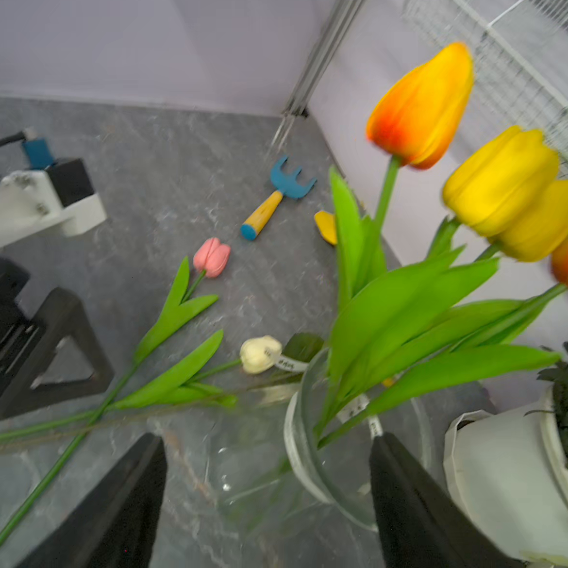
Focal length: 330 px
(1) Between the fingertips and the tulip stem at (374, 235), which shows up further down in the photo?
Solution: The fingertips
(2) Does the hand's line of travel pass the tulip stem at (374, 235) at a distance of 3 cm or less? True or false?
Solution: False
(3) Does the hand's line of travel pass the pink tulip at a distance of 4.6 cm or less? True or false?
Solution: False
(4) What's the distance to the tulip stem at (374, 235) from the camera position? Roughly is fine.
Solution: 17 cm
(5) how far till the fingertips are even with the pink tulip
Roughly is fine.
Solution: 30 cm
